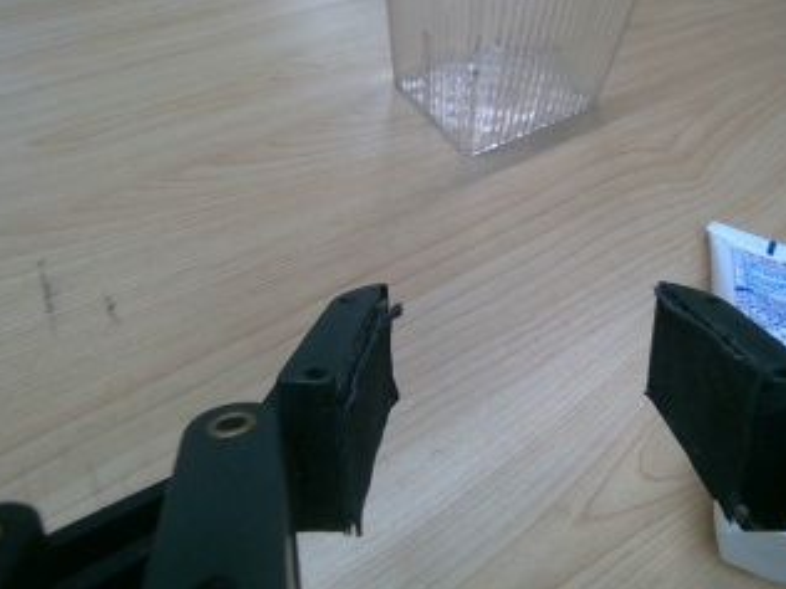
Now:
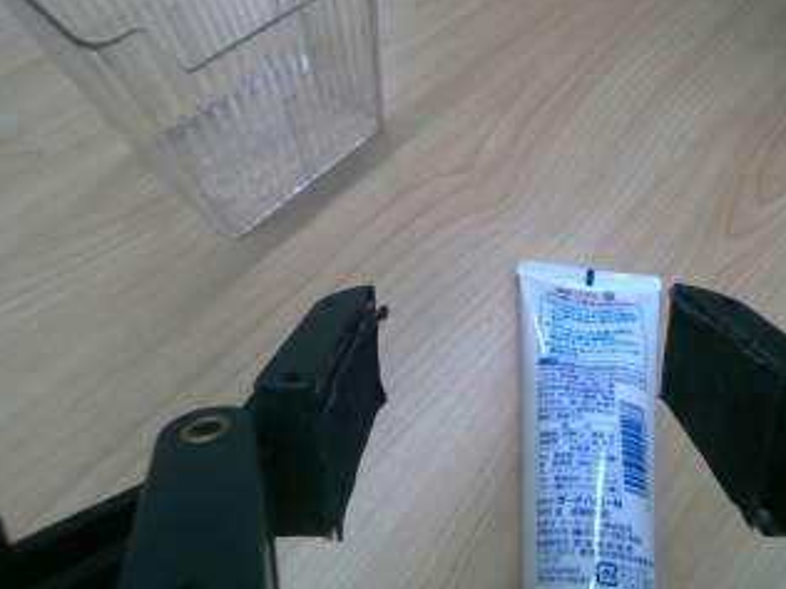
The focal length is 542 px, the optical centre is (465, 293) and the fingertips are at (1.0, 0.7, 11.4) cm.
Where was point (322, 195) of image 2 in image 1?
[543, 141]
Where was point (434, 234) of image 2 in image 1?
[635, 190]
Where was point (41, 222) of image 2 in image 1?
[315, 112]
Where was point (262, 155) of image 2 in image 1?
[495, 104]
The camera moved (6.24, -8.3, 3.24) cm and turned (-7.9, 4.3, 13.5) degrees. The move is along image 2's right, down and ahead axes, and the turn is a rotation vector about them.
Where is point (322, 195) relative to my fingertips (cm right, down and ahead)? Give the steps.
In image 1: (543, 141)
Lens distortion: small
With the camera's turn undone = (543, 141) rotated by (7.9, -4.3, -13.5) degrees = (457, 48)
Parallax in y = 48 - 195 = -147 px
Pixels from centre = 48 - 293 = -245 px
Depth = (focal length * move down - pixels from centre * move ahead) / parallax = (542 * (-8.3) - (-245) * 3.24) / (-147) = (-4498.6 - (-793.8)) / (-147) = -3704.8 / (-147) = 25.2 cm
Right of the camera = (x - centre x) * depth / focal length = (322 - 465) * 25.2 / 542 = -6.6 cm
Down from the camera = (y - centre y) * depth / focal length = (195 - 293) * 25.2 / 542 = -4.6 cm
From the fingertips = (right, down, depth) - fingertips = (-6.6, -4.6, 25.2) - (1.0, 0.7, 11.4) = (-7.6, -5.3, 13.8) cm
Between the fingers? no
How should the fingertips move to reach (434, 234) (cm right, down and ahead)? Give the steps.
In image 1: (635, 190)
Lens distortion: small
With the camera's turn undone = (635, 190) rotated by (7.9, -4.3, -13.5) degrees = (560, 80)
Parallax in y = 80 - 234 = -154 px
Pixels from centre = 80 - 293 = -213 px
Depth = (focal length * move down - pixels from centre * move ahead) / parallax = (542 * (-8.3) - (-213) * 3.24) / (-154) = (-4498.6 - (-690.12)) / (-154) = -3808.48 / (-154) = 24.7 cm
Right of the camera = (x - centre x) * depth / focal length = (434 - 465) * 24.7 / 542 = -1.4 cm
Down from the camera = (y - centre y) * depth / focal length = (234 - 293) * 24.7 / 542 = -2.7 cm
From the fingertips = (right, down, depth) - fingertips = (-1.4, -2.7, 24.7) - (1.0, 0.7, 11.4) = (-2.4, -3.4, 13.3) cm
Between the fingers? no
